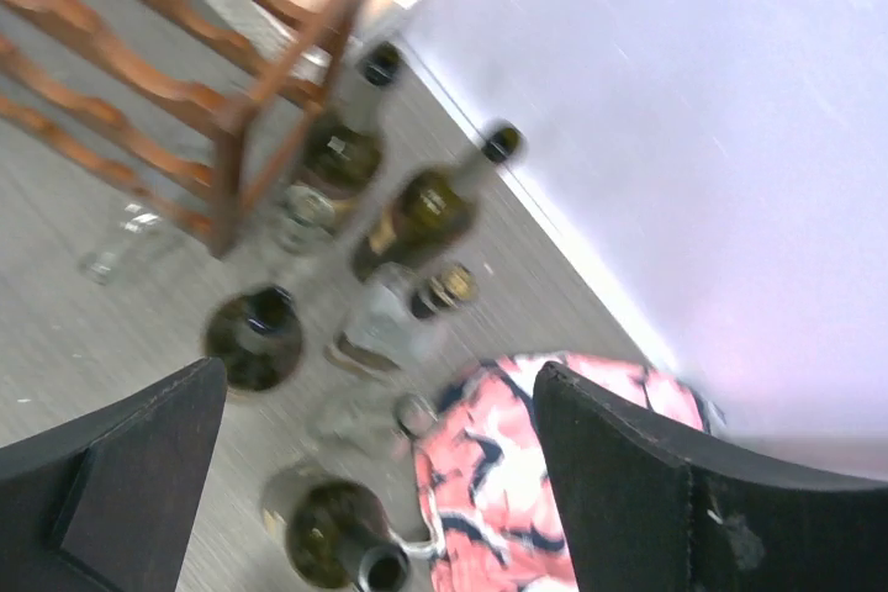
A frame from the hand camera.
Q: Which half, bottom or top, does the wine rack at pixel (216, 114) occupy after the frame is given a three-quarter turn anticlockwise?
A: Top
Q: Would turning the camera left swing it toward or away from the wine rack at pixel (216, 114)?
A: Toward
